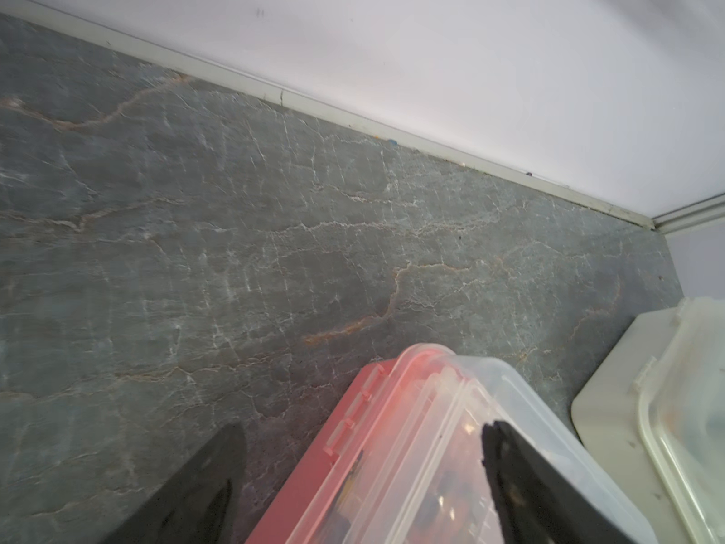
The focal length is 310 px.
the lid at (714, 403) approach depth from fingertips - 4.4 inches
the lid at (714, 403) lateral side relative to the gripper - Right
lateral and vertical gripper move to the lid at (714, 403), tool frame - Right by 11.3 inches, down by 4.5 inches
